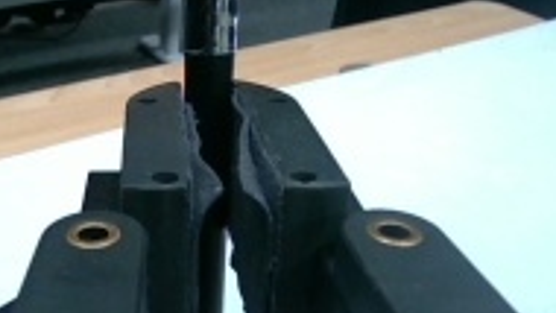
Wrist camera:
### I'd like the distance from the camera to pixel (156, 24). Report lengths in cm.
Around 225.6 centimetres.

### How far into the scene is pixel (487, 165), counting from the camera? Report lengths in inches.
15.0 inches or so.

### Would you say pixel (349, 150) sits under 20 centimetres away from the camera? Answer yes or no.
no

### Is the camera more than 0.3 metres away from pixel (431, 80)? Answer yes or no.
yes

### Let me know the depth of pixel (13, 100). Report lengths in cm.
Maybe 40.1 centimetres.

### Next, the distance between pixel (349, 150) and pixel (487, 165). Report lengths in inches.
Estimated: 3.0 inches.

